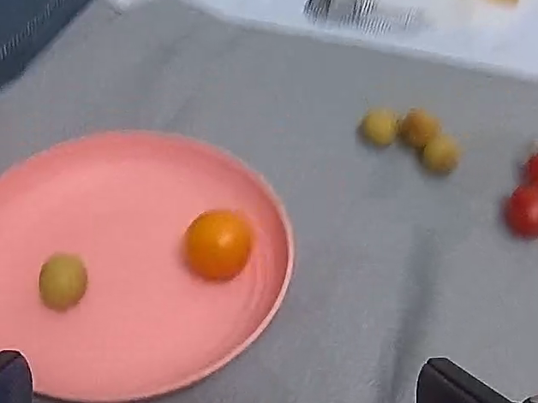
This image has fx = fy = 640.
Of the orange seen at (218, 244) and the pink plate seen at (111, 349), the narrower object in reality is the orange.
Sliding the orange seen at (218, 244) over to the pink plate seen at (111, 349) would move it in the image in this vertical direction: down.
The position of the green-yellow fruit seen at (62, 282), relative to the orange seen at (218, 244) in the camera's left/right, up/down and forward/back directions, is 8.6 centimeters left, 2.2 centimeters down and 0.2 centimeters back.
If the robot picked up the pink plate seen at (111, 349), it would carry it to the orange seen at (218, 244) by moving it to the right in the frame.
